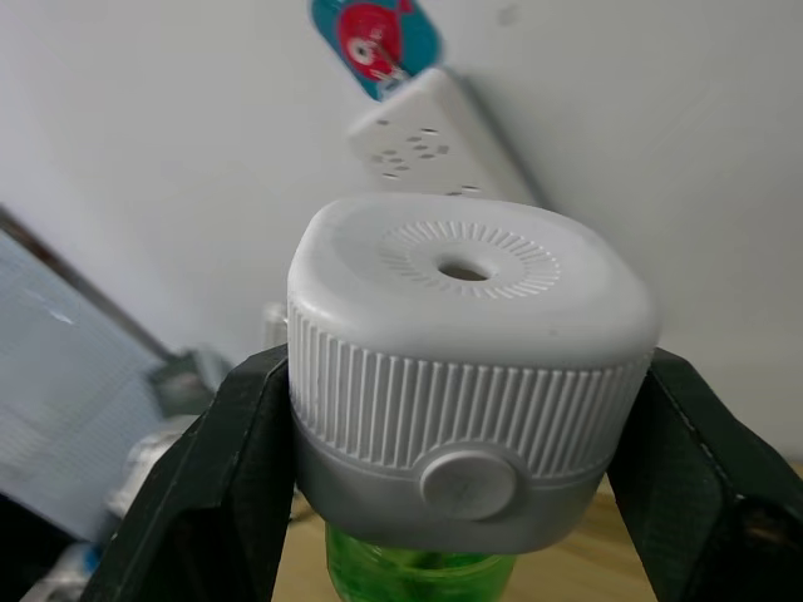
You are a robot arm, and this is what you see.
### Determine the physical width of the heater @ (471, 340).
About 5.1 cm, judging by the image.

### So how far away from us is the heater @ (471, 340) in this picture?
6.1 cm from the camera.

